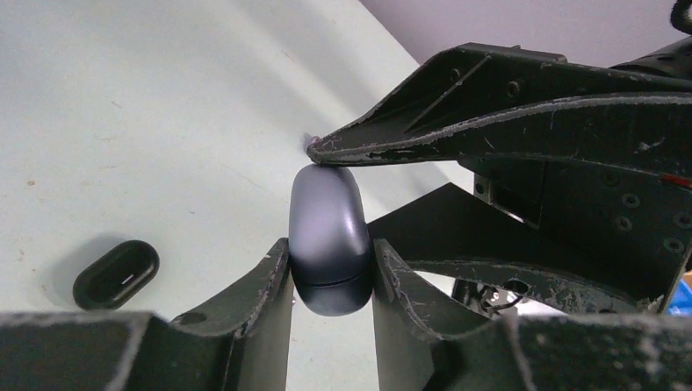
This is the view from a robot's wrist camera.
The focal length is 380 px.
[request] Could you tell me how far apart the surface at column 237, row 285 and the surface at column 480, row 30 really are? Answer in a sentence.
[reply] They're about 73.8 cm apart.
[request] Work out how far the surface at column 144, row 192 is from the camera's viewpoint. Tell me briefly.
[reply] Looks like 34.8 cm.
[request] Find out if the surface at column 128, row 32 is farther than 100 cm from the camera
[reply] nope
[request] Give the depth of the surface at column 237, row 285 relative to the camera. Tell me briefly.
[reply] Around 9.6 cm.
